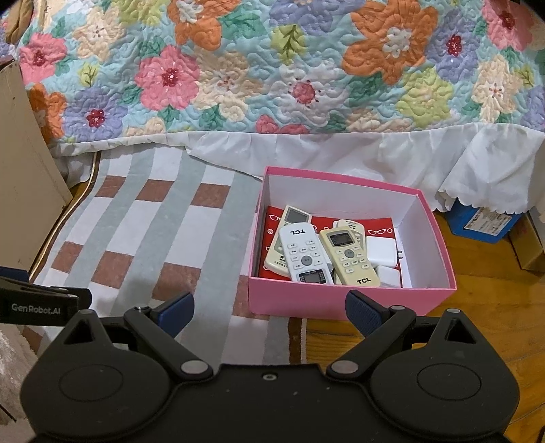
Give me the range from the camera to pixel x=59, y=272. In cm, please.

36.2

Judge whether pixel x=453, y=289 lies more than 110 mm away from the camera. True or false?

True.

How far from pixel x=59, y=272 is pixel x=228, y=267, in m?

0.350

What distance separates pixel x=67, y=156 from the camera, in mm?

475

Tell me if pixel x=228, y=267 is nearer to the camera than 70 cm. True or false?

True.

